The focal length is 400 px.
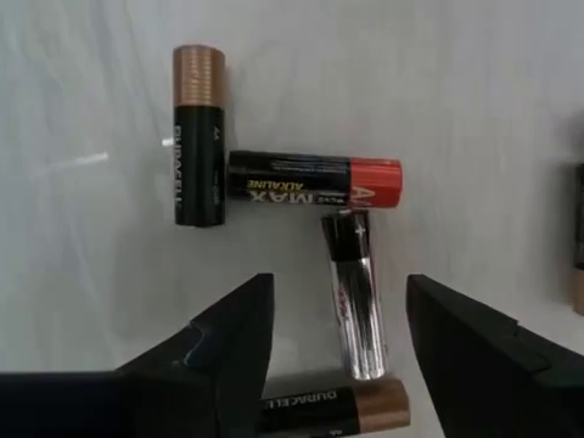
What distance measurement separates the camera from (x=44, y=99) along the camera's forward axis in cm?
11.4

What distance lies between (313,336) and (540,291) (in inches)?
2.90

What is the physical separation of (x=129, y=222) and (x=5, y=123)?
0.04 m

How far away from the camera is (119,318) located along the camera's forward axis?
11.9cm

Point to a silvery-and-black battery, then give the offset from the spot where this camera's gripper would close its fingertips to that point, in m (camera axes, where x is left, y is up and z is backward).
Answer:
(353, 303), offset (-0.004, -0.005, -0.005)

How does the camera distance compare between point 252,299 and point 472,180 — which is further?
point 472,180

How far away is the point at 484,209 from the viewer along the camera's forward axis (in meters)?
0.12

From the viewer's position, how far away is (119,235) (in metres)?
0.12

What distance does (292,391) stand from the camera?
0.12 m

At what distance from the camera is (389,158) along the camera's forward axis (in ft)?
0.39

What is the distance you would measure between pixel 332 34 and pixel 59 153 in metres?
0.09

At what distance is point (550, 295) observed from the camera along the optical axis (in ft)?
0.40

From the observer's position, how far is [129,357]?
120 millimetres

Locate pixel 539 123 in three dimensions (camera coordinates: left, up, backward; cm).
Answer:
(-7.6, 2.9, -11.8)

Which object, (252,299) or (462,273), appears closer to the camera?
(252,299)

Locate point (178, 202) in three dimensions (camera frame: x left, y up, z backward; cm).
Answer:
(3.0, 0.4, -10.4)

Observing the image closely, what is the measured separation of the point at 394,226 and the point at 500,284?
39mm

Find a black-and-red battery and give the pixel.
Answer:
(316, 180)
